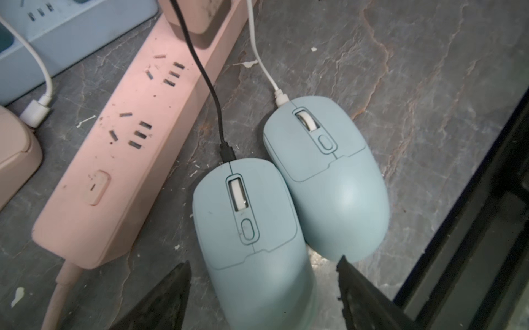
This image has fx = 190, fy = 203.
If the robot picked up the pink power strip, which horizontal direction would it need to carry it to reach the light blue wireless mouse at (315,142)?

right

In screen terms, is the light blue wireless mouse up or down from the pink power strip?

up

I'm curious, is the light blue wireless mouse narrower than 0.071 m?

yep

